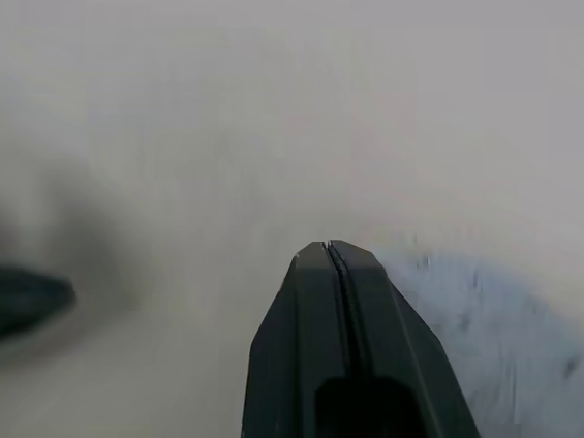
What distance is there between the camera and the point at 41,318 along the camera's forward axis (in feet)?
0.439

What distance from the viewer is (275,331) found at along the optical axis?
67 mm

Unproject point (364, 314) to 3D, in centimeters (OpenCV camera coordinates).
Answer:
(1.1, 1.5, 6.5)

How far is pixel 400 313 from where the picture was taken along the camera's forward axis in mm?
68

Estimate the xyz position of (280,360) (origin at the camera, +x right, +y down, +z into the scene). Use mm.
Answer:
(-2, 21, 62)

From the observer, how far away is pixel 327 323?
6.4cm

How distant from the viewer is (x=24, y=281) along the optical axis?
13.0 centimetres

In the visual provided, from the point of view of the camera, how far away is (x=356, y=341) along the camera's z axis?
0.207 ft

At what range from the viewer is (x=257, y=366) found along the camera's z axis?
0.064 metres

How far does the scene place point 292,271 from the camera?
78 mm

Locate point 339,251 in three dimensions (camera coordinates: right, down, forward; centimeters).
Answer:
(1.0, 0.7, 8.4)

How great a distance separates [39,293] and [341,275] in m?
0.109

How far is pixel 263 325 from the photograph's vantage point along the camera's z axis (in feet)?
0.234

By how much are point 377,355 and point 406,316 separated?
0.013 meters
